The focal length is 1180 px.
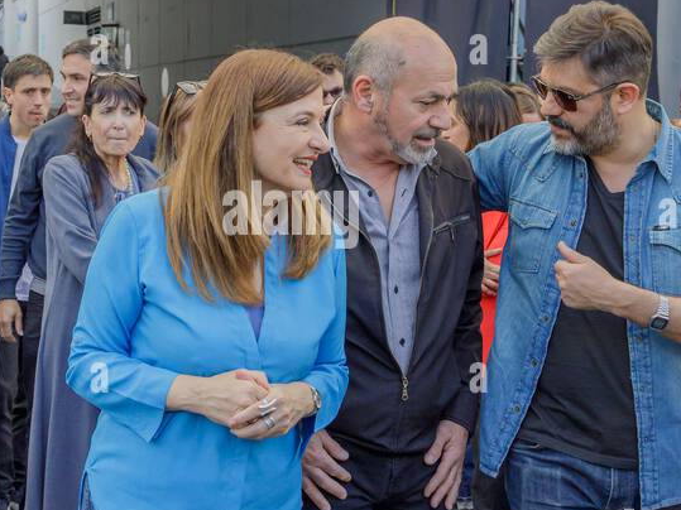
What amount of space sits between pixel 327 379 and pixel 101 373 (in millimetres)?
559

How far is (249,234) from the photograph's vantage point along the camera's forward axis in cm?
267

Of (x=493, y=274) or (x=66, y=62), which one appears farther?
(x=66, y=62)

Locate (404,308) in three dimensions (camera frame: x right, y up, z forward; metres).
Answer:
(0.17, -0.15, 3.21)

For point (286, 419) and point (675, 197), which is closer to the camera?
point (286, 419)

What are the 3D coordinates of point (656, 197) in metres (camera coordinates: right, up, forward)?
(0.84, 0.15, 3.17)

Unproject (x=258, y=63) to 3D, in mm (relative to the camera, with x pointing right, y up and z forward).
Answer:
(-193, 447, 2752)

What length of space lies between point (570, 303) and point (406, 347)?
0.47 meters

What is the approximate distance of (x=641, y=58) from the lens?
315 cm

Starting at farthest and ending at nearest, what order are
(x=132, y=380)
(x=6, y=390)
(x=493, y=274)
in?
(x=6, y=390) > (x=493, y=274) > (x=132, y=380)

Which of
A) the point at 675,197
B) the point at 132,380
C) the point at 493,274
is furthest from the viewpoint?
the point at 493,274

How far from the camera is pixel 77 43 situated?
6.46m

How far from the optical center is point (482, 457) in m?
3.29

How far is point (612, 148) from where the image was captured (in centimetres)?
319

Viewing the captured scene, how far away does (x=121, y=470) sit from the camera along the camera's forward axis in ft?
8.60

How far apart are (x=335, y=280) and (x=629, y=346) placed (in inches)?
32.7

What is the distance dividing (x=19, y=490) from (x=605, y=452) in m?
3.60

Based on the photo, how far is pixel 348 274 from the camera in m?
3.17

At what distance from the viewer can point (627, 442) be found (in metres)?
3.11

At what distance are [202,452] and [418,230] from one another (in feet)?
3.20

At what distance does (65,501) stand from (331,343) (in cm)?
199

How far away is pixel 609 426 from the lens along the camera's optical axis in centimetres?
312
